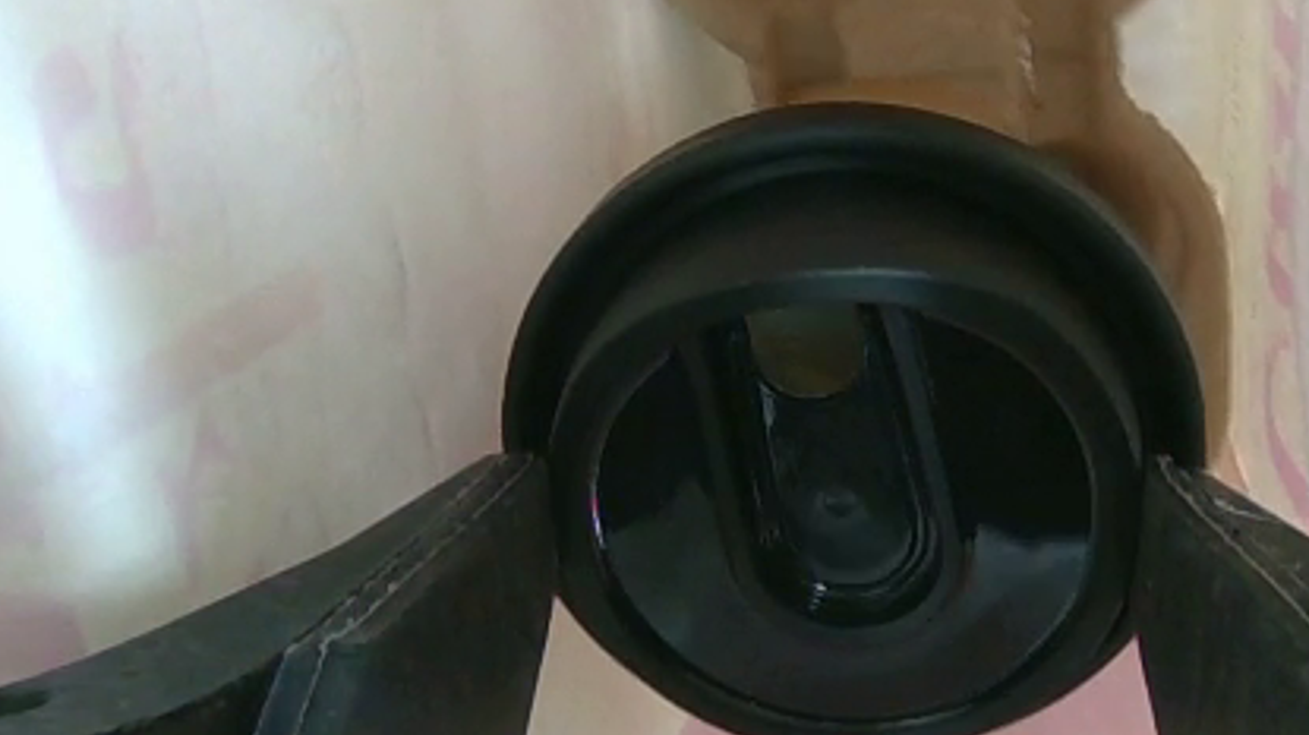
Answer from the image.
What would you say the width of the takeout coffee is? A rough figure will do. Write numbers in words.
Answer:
seventy-two millimetres
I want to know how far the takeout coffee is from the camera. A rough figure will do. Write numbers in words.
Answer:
one hundred thirty-two millimetres
